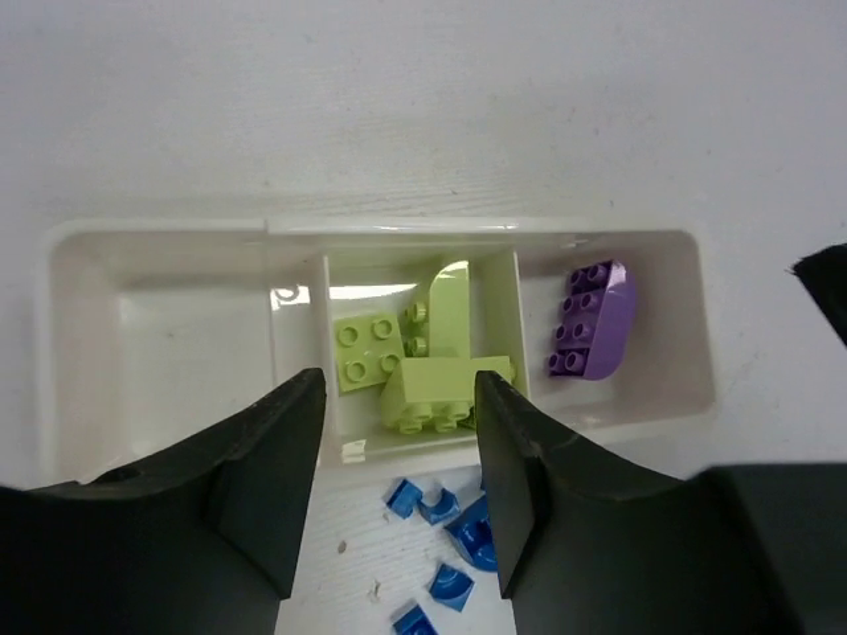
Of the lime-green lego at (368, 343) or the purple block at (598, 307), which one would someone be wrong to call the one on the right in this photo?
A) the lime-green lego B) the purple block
A

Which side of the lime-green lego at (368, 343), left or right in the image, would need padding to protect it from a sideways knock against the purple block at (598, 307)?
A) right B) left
A

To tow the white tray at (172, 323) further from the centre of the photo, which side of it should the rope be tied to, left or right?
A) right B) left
B

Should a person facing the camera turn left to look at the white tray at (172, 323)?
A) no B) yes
A

